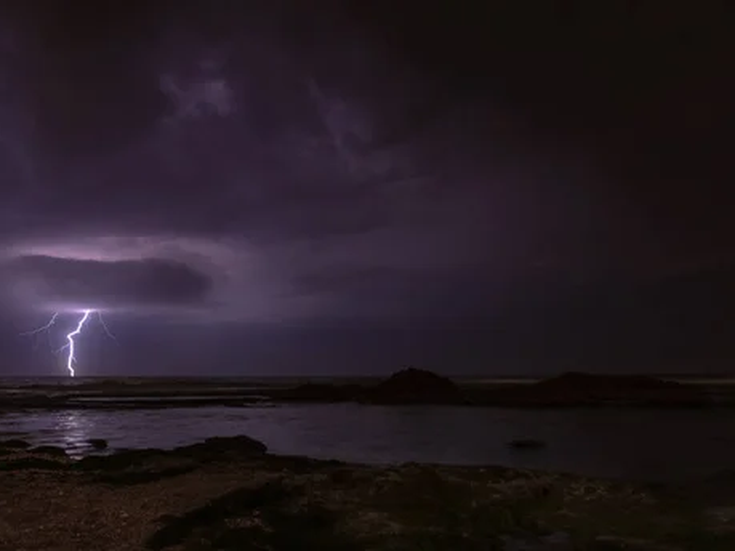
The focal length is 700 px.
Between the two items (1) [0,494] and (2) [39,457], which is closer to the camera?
(1) [0,494]

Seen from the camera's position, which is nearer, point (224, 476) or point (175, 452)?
point (224, 476)

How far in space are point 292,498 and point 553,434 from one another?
32.5 metres

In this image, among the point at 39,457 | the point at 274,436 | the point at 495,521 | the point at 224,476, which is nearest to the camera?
the point at 495,521

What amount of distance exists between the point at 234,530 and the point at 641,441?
34.3 meters

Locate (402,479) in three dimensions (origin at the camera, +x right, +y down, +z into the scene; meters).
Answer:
(1.09, 6.33, 21.57)

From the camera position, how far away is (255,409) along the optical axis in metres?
79.2

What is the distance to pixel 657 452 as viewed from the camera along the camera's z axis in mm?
38434

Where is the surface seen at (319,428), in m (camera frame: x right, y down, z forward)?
(-3.67, 11.73, 53.39)

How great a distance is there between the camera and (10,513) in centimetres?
1821

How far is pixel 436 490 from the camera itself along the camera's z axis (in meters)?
21.0

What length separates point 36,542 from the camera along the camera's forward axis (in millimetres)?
15541

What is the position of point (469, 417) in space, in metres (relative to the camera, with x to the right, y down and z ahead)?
(9.56, 13.24, 64.94)

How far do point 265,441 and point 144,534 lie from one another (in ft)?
92.2

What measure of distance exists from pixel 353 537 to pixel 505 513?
15.6 feet

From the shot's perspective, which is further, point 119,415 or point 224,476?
point 119,415

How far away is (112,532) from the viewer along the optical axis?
16502 mm

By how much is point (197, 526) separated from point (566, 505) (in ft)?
35.3

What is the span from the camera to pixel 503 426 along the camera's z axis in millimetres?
54746

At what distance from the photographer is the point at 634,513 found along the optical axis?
779 inches

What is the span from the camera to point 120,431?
162 ft

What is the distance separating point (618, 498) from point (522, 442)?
68.2 ft

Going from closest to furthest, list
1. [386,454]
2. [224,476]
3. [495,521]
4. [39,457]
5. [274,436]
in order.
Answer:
1. [495,521]
2. [224,476]
3. [39,457]
4. [386,454]
5. [274,436]
